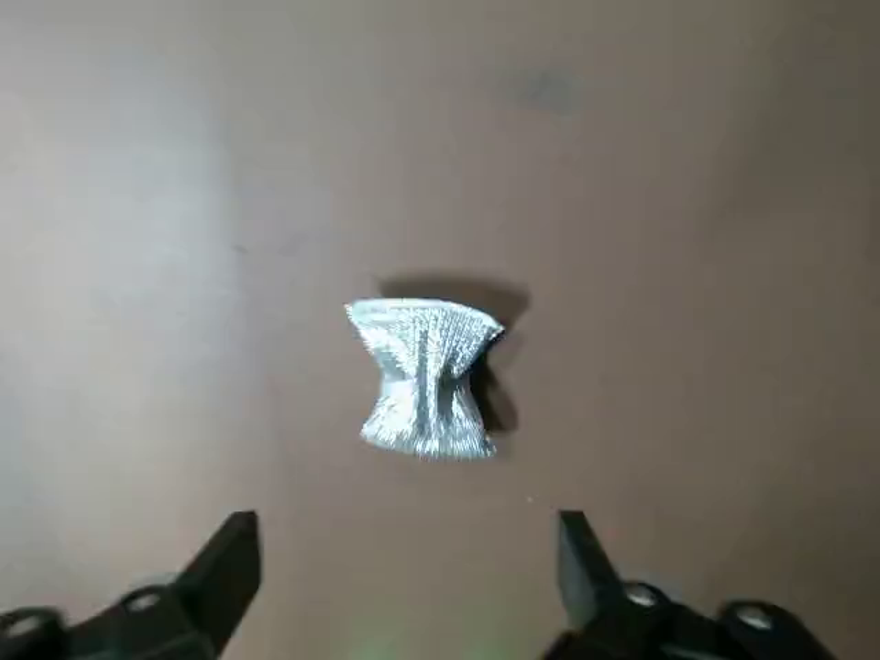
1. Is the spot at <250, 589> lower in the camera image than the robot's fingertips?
Yes.
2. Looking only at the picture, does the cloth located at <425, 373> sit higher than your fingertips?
Yes.
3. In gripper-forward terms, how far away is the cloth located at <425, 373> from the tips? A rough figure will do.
15 cm.
